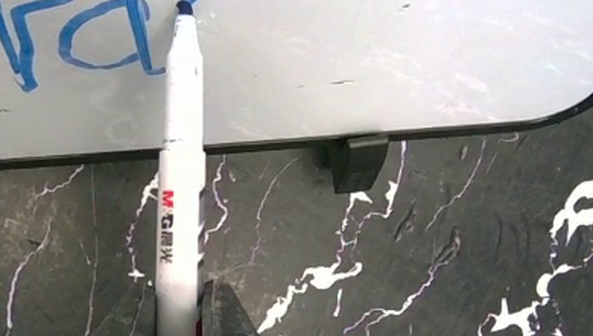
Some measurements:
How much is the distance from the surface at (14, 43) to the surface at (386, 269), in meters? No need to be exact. 0.17m
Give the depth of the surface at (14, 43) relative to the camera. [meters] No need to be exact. 0.14m
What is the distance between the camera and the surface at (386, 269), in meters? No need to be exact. 0.26m
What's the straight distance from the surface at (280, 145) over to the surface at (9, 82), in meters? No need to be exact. 0.09m
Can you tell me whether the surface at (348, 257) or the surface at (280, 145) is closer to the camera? the surface at (280, 145)
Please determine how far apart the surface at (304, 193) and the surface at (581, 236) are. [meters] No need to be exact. 0.12m
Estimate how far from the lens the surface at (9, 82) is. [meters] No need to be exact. 0.16m
